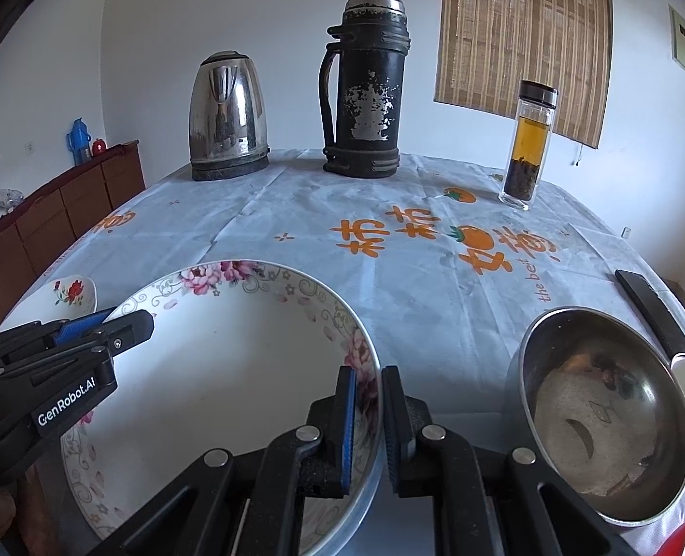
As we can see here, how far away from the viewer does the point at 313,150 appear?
0.643 metres

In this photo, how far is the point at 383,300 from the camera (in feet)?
0.736

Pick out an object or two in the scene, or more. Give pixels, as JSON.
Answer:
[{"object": "steel bowl", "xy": [605, 420]}]

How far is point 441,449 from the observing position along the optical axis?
63 mm

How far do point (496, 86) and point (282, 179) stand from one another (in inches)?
63.84

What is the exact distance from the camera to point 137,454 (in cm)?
10.9

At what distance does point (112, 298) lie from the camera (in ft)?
0.726

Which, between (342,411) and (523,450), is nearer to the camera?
(523,450)

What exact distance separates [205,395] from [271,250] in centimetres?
16.6

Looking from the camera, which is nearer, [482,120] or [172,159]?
[482,120]

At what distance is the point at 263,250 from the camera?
0.282m

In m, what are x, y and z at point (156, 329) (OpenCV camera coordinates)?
(-0.119, 0.031, 0.160)

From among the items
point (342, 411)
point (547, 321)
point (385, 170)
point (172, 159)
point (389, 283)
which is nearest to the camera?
point (342, 411)

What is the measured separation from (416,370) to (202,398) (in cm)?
12.8

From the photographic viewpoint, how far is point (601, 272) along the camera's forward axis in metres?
0.275

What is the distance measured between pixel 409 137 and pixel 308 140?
607mm

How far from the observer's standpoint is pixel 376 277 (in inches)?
9.74

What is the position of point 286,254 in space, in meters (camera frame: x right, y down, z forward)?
(-0.052, -0.023, 0.276)
